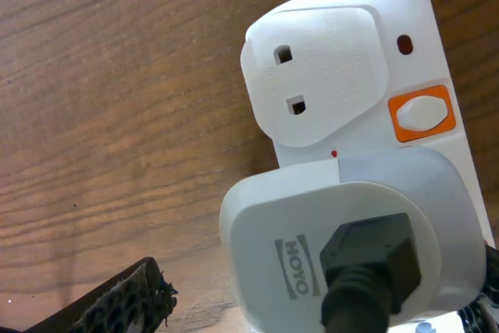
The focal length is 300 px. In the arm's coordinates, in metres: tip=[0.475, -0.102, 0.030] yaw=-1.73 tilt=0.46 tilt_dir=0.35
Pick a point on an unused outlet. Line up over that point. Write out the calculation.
Unused outlet: pixel (314, 74)
Spot straight below the gripper: (292, 275)
Error right in the image ~ 0.005 m
Error up in the image ~ 0.067 m
Image right, in the arm's axes = (cos(yaw), sin(yaw)) = (cos(-1.73), sin(-1.73)) = (-0.159, -0.987)
Image up, in the arm's axes = (-sin(yaw), cos(yaw)) = (0.987, -0.159)
Move = error right * image right + error up * image up = 0.005 * (-0.159, -0.987) + 0.067 * (0.987, -0.159) = (0.065, -0.016) m
New position = tip + move = (0.475, -0.102) + (0.065, -0.016) = (0.540, -0.118) m
Distance to move = sqrt(0.065**2 + (-0.016)**2) = 0.067 m
Already lined up (within 0.02 m)? 0.067 >= 0.02, so no
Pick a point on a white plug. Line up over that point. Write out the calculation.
White plug: pixel (314, 213)
Spot straight below the gripper: (292, 275)
Error right in the image ~ 0.010 m
Error up in the image ~ 0.023 m
Image right, in the arm's axes = (cos(yaw), sin(yaw)) = (cos(-1.73), sin(-1.73)) = (-0.159, -0.987)
Image up, in the arm's axes = (-sin(yaw), cos(yaw)) = (0.987, -0.159)
Move = error right * image right + error up * image up = 0.010 * (-0.159, -0.987) + 0.023 * (0.987, -0.159) = (0.021, -0.014) m
New position = tip + move = (0.475, -0.102) + (0.021, -0.014) = (0.496, -0.116) m
Distance to move = sqrt(0.021**2 + (-0.014)**2) = 0.025 m
Already lined up (within 0.02 m)? 0.025 >= 0.02, so no
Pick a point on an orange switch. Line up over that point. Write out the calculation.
Orange switch: pixel (422, 114)
Spot straight below the gripper: (292, 275)
Error right in the image ~ 0.041 m
Error up in the image ~ 0.052 m
Image right, in the arm's axes = (cos(yaw), sin(yaw)) = (cos(-1.73), sin(-1.73)) = (-0.159, -0.987)
Image up, in the arm's axes = (-sin(yaw), cos(yaw)) = (0.987, -0.159)
Move = error right * image right + error up * image up = 0.041 * (-0.159, -0.987) + 0.052 * (0.987, -0.159) = (0.045, -0.049) m
New position = tip + move = (0.475, -0.102) + (0.045, -0.049) = (0.520, -0.151) m
Distance to move = sqrt(0.045**2 + (-0.049)**2) = 0.067 m
Already lined up (within 0.02 m)? 0.067 >= 0.02, so no
